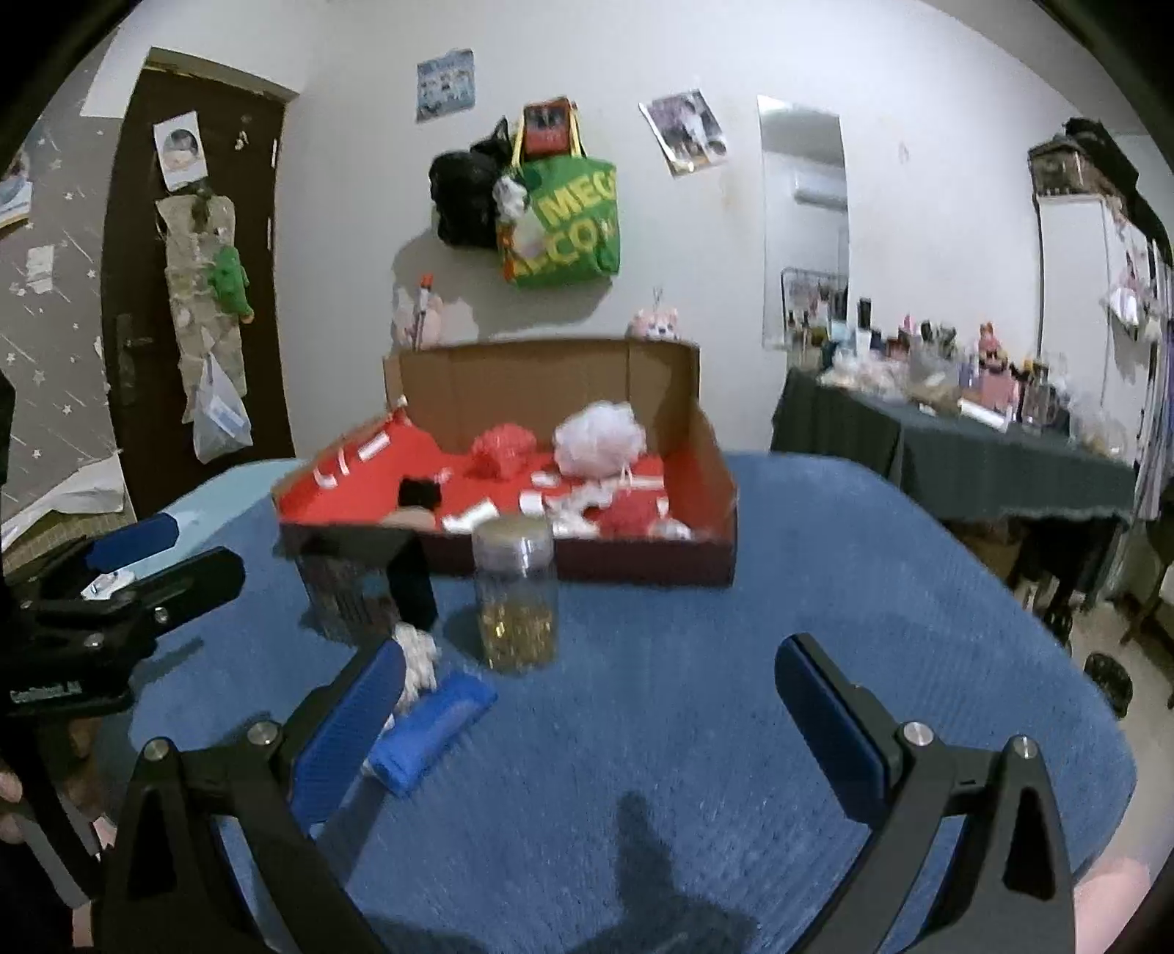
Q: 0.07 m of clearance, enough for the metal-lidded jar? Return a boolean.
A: true
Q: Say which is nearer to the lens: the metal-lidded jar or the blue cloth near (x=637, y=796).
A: the blue cloth
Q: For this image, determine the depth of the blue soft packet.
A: 0.167 m
